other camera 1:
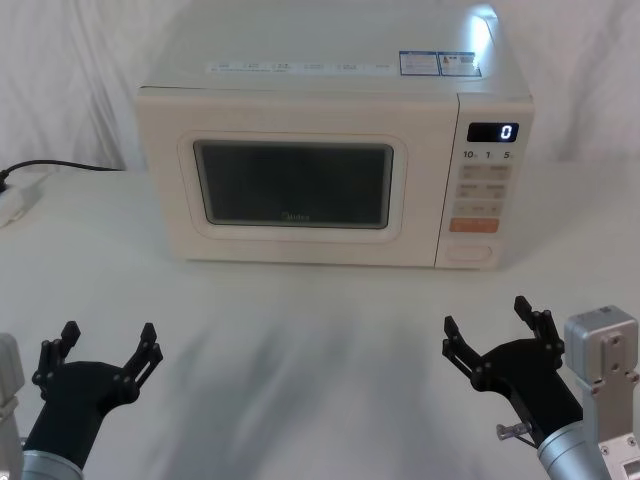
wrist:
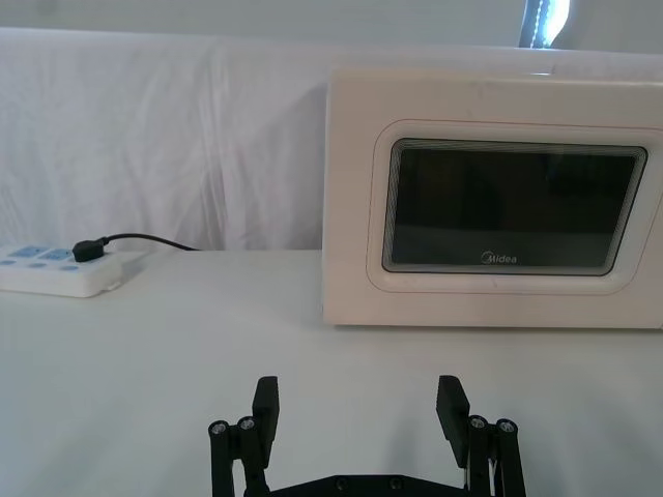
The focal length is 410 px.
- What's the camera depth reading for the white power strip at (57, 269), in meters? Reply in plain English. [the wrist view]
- Roughly 0.471 m from the viewpoint.
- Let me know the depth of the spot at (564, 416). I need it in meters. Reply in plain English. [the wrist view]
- Maybe 0.316 m.
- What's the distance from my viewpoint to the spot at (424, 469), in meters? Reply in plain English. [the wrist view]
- About 0.269 m from the camera.
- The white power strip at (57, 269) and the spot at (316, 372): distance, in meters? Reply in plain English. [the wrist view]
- My estimate is 0.336 m.
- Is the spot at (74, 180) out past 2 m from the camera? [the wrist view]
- no
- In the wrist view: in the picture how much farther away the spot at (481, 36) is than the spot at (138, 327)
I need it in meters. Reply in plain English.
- About 0.407 m.
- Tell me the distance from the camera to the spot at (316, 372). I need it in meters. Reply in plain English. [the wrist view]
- 0.358 m or so.
